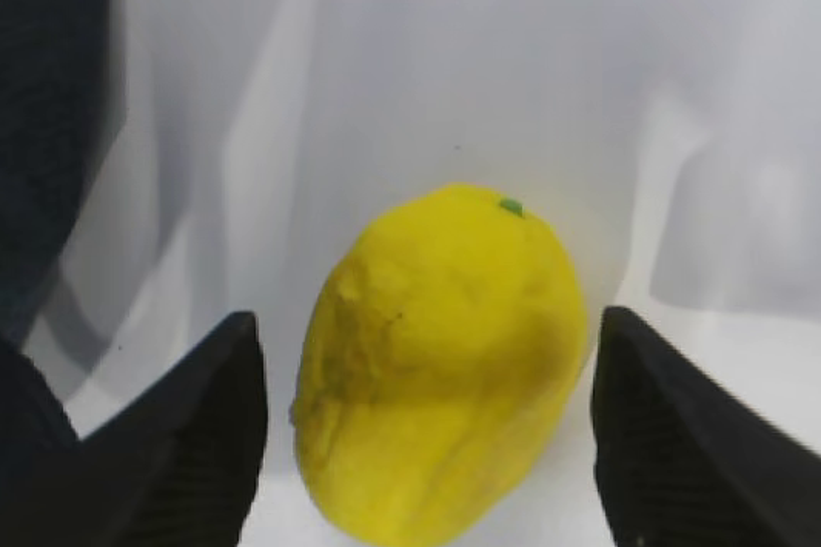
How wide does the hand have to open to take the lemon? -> about 4.9 centimeters
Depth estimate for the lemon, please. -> about 12.3 centimeters
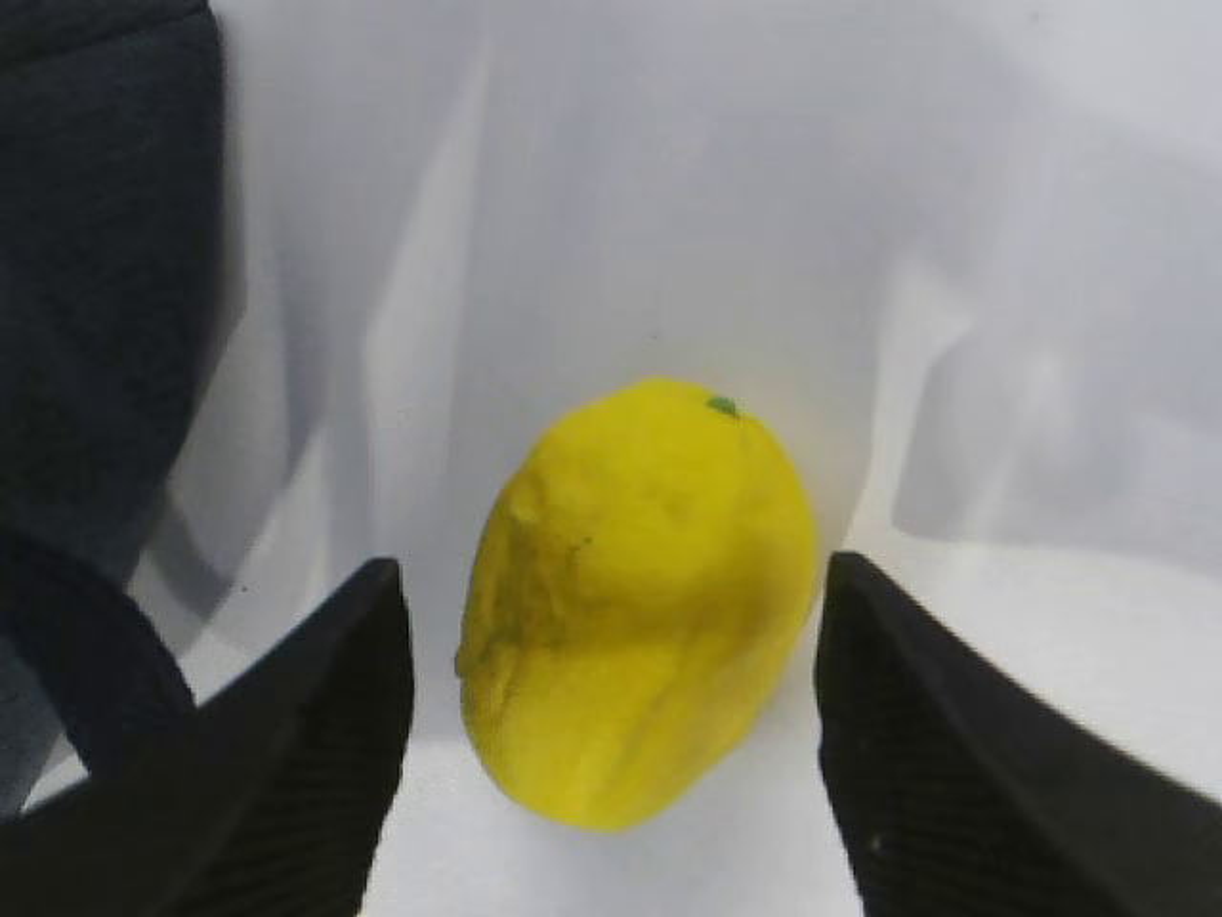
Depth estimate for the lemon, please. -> about 12.4 centimeters
